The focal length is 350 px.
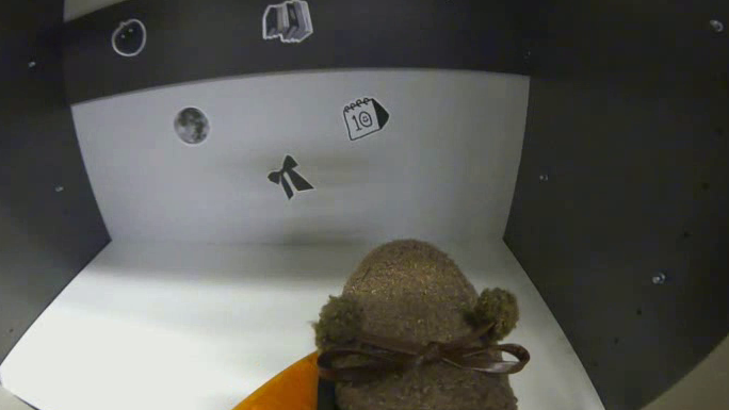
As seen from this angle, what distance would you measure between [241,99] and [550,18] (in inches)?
11.86

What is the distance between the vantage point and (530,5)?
9.82 inches

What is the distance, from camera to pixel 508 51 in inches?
11.28

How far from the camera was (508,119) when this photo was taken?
1.057ft

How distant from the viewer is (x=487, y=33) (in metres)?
0.278

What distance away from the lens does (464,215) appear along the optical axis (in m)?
0.375

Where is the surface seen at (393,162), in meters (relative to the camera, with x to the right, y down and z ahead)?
(0.030, -0.048, 0.340)

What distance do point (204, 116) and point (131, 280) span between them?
0.702 ft

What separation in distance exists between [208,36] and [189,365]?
0.328 metres

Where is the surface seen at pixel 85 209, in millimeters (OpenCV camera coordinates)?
(-336, 8, 313)

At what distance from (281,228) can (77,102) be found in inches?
11.92

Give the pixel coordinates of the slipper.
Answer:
(419, 335)

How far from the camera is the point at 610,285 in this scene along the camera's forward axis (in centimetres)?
18.9

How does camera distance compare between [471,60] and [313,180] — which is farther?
[313,180]

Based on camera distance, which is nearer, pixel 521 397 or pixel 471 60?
pixel 521 397

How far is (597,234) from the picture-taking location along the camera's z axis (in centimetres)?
21.0

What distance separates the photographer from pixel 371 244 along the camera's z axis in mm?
384

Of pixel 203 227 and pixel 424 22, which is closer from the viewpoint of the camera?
pixel 424 22
